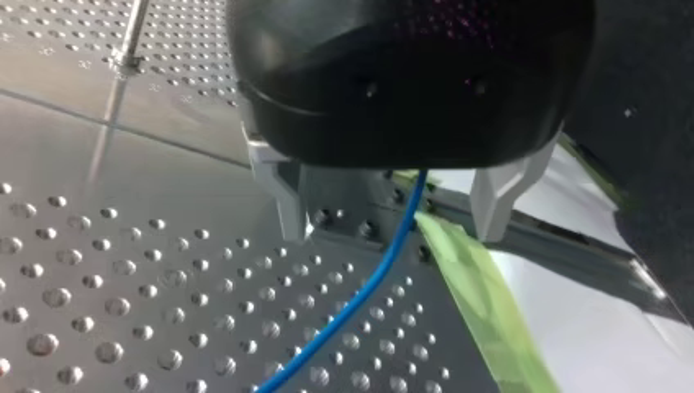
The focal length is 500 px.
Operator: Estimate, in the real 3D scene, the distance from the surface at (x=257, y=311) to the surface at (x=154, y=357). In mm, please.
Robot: approx. 49 mm
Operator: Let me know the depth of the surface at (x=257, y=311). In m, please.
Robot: approx. 0.216 m
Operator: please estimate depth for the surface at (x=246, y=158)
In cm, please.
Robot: approx. 30.3 cm
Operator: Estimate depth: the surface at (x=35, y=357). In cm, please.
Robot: approx. 15.7 cm
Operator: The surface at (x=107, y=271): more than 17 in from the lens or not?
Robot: no
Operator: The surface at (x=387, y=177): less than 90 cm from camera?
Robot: yes
